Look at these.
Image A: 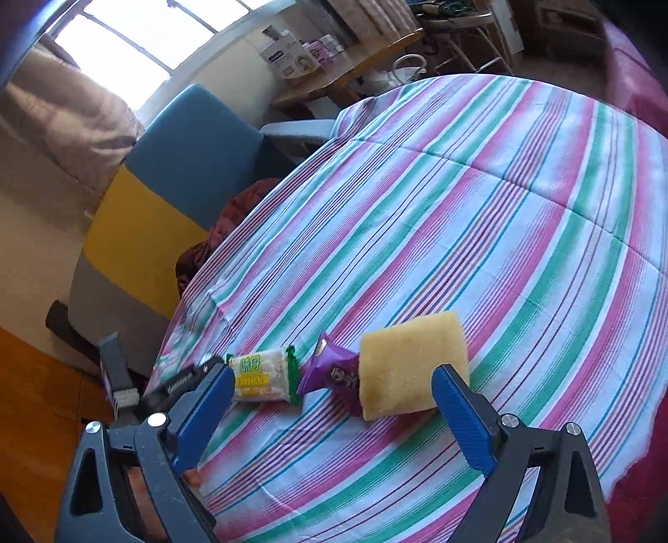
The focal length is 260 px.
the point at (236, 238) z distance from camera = 41.3 centimetres
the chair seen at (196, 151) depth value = 66.1 centimetres
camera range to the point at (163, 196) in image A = 67.5 centimetres
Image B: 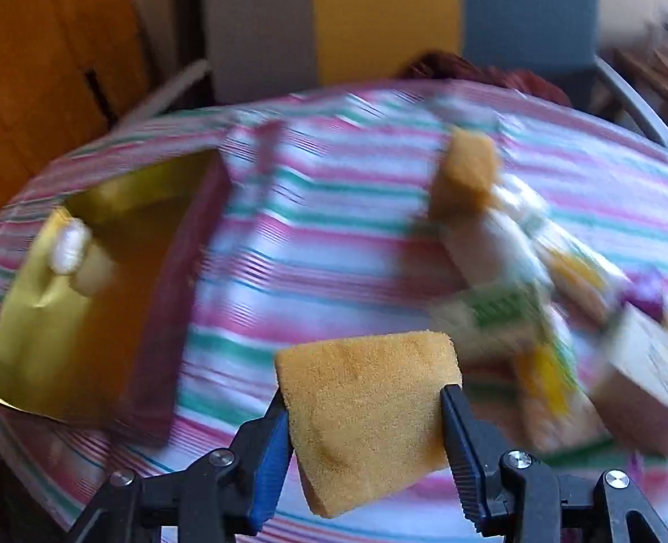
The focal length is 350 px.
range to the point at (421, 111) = 41.0 centimetres
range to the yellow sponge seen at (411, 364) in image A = 13.8 centimetres
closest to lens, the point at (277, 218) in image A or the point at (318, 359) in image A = the point at (318, 359) in image A
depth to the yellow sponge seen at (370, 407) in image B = 10.3 centimetres
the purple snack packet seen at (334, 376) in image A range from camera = 17.7 centimetres
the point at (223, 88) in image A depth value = 76.7 centimetres
